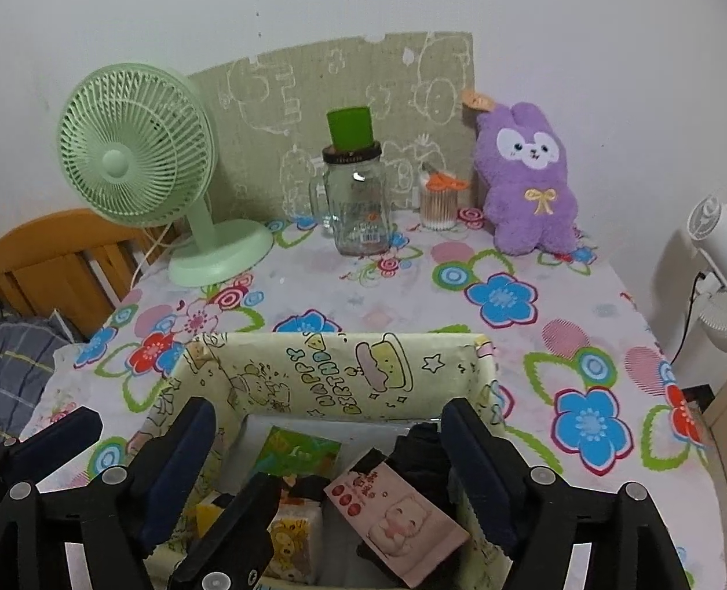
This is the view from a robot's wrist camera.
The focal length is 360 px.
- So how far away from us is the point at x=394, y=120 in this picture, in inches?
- 19.2 inches.
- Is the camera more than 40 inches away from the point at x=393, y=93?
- No.
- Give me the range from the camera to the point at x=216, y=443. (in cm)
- 22.7 centimetres.
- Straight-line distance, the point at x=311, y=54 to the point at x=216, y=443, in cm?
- 50.2 centimetres.
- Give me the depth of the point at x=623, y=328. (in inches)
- 12.2 inches.
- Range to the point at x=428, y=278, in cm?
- 41.5 centimetres.
